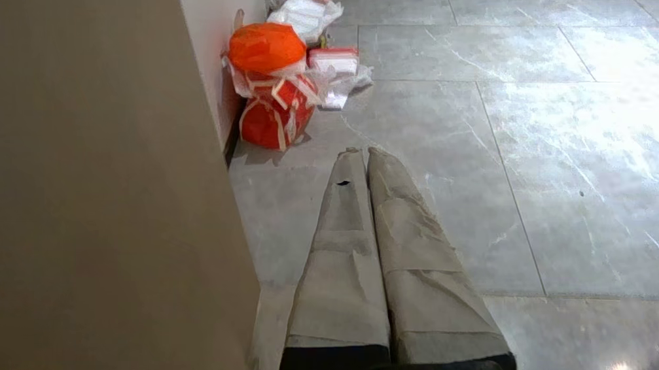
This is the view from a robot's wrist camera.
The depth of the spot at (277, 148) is 124cm.
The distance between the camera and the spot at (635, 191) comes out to 111cm.
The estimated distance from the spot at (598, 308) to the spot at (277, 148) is 87cm.
